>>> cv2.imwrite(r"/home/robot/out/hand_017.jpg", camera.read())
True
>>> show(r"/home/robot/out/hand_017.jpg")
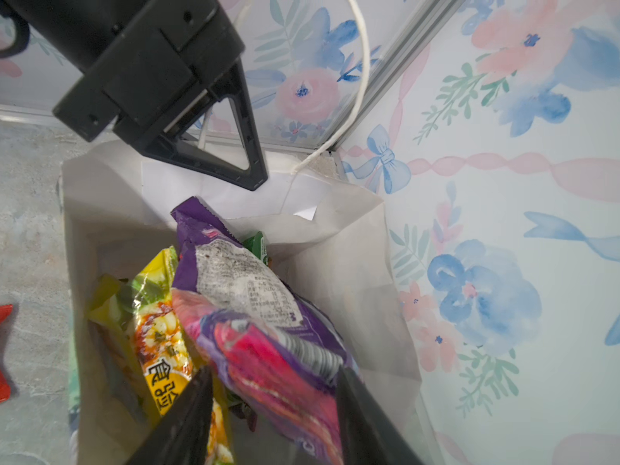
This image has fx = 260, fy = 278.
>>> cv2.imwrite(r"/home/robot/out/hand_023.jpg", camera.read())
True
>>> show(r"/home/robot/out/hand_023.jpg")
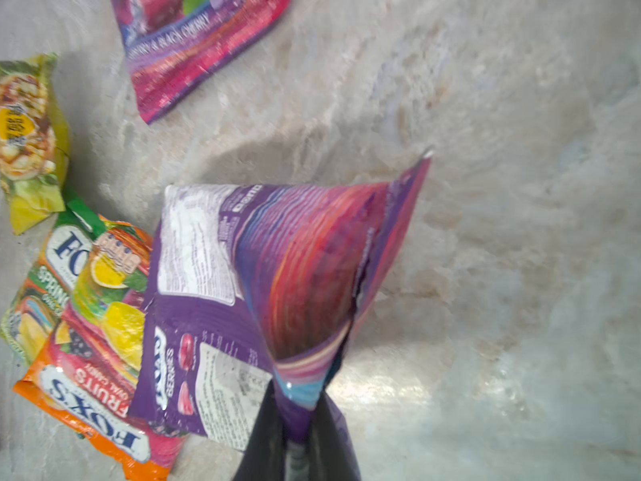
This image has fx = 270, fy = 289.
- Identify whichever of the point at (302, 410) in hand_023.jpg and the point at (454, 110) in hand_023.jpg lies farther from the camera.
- The farther one is the point at (454, 110) in hand_023.jpg.
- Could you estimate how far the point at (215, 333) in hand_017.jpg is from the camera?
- 0.084m or so.
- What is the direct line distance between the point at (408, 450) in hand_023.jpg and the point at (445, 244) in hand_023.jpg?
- Looks like 0.108m.
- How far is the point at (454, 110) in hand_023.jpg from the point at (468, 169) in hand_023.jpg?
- 0.031m or so.
